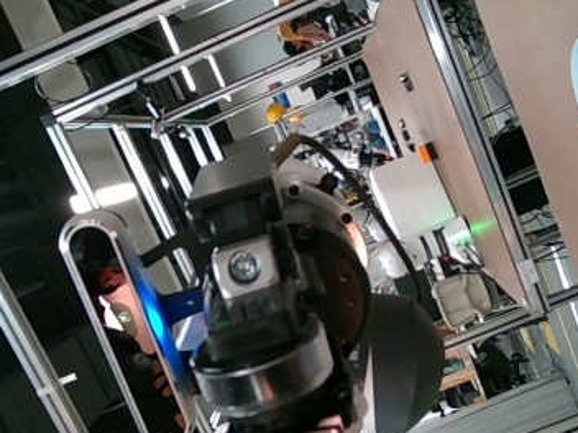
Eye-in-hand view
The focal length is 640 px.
When the point at (142, 376) and the point at (429, 177) are compared by camera distance, the farther is the point at (429, 177).
Measured in 3D, the distance from the point at (388, 0) to the point at (299, 422) is 8 feet.
The scene depth at the point at (511, 205) is 7 feet.
From the look of it, the point at (17, 327) is 5 feet from the camera.
Of the two, the point at (299, 422) and the point at (388, 0), the farther is the point at (388, 0).
The point at (550, 179) is at a depth of 4 feet.
